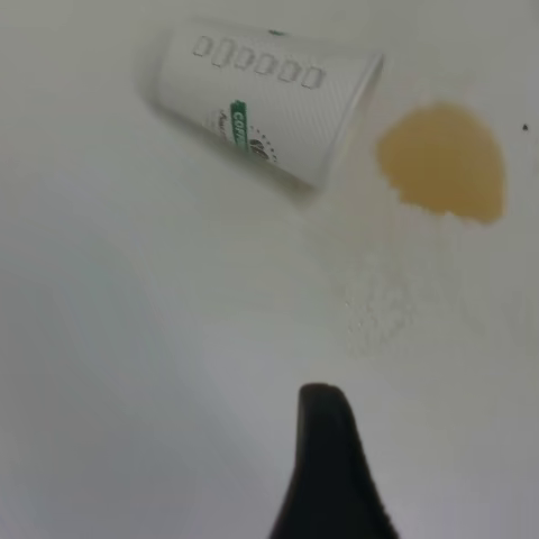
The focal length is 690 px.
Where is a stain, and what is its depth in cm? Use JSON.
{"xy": [440, 161], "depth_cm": 47.8}
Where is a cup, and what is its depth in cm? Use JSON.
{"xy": [264, 101], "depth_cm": 40.4}
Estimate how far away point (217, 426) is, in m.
0.432
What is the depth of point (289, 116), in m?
0.397
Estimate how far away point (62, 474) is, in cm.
42.3
